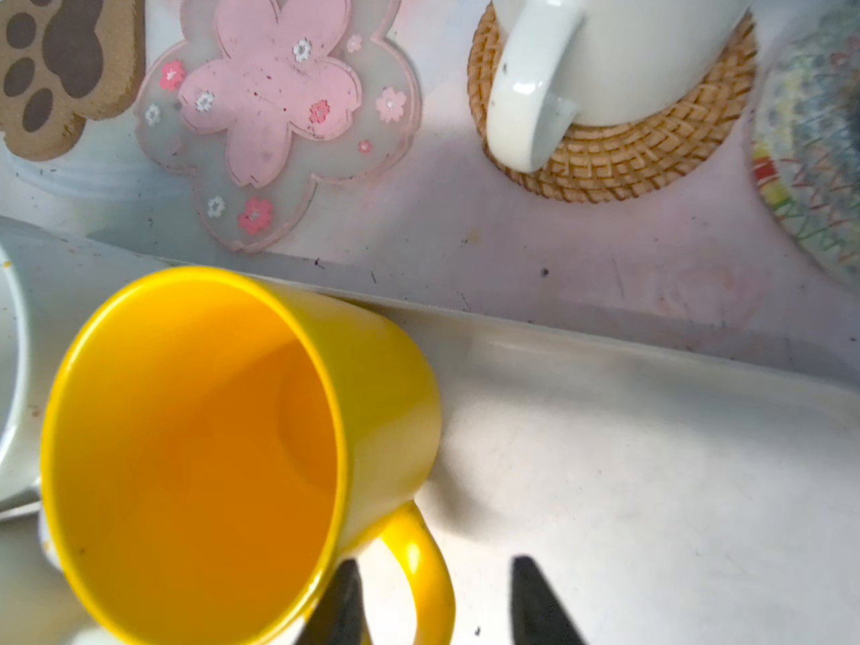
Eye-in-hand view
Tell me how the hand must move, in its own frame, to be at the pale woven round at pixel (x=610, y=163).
right 0.070 m, then up 0.059 m, then forward 0.121 m

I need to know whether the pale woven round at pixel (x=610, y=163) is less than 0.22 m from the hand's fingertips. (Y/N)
Y

